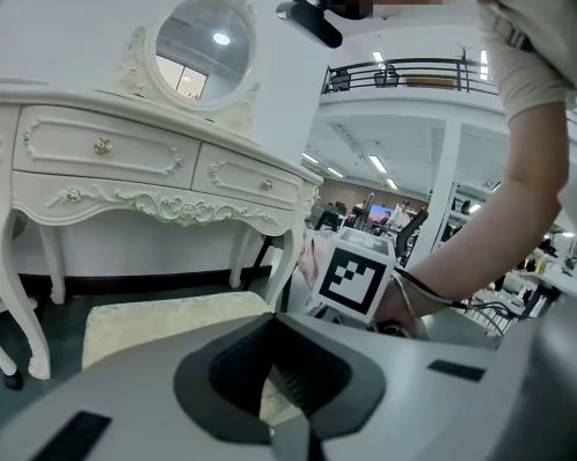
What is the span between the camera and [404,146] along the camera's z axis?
321.4cm

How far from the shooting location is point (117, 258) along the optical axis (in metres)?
0.566

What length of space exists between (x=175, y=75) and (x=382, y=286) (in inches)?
37.34

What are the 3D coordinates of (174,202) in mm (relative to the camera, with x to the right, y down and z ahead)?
(-257, -64, 343)

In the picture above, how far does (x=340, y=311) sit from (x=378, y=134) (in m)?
4.128

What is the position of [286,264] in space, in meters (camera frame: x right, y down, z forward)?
(-0.006, 0.145, 0.734)

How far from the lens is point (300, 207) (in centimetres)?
66.6

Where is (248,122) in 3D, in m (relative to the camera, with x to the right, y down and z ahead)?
(-0.186, -0.534, 0.758)

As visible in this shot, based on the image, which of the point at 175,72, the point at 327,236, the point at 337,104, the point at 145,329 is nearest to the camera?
the point at 145,329

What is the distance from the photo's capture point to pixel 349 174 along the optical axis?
538.4 cm

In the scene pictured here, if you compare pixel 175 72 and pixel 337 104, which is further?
pixel 337 104

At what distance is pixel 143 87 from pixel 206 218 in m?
0.594

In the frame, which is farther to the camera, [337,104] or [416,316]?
[337,104]

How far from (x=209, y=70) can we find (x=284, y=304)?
3.857 feet

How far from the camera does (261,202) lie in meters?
0.513

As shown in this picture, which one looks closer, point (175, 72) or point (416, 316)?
point (416, 316)

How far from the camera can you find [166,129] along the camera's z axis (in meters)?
0.274

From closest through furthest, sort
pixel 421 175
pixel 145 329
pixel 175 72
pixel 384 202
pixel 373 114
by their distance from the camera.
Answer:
pixel 145 329 → pixel 175 72 → pixel 373 114 → pixel 421 175 → pixel 384 202

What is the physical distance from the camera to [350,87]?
2.756 m

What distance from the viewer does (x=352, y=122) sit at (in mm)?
2948

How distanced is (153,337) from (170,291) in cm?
78.2

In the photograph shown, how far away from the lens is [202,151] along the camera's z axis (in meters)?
0.355

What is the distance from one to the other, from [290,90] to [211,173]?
0.856 metres
